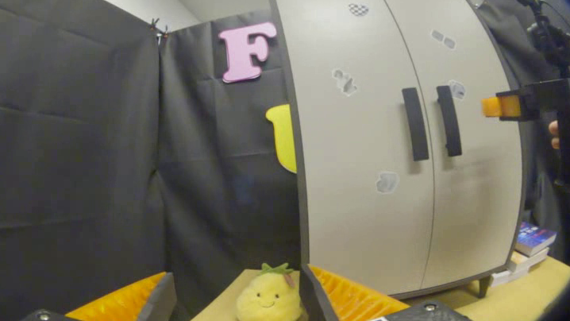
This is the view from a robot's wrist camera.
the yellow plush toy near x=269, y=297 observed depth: 0.587 m
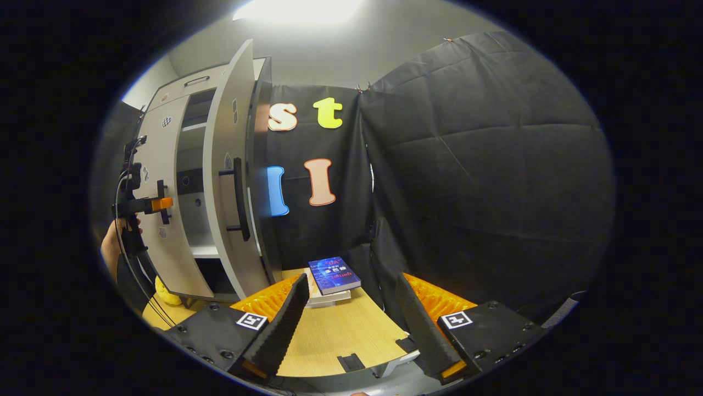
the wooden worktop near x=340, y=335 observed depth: 0.430 m
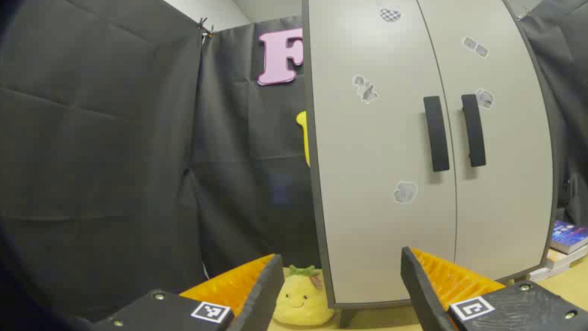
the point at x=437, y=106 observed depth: 0.354 m
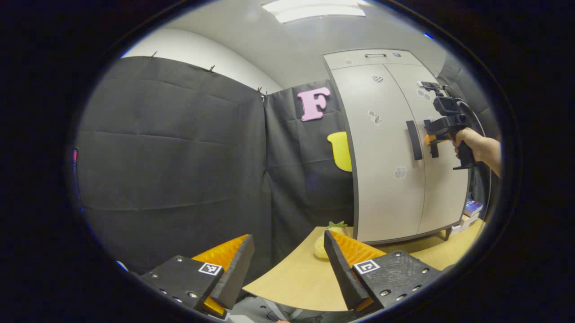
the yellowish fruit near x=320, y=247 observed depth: 0.576 m
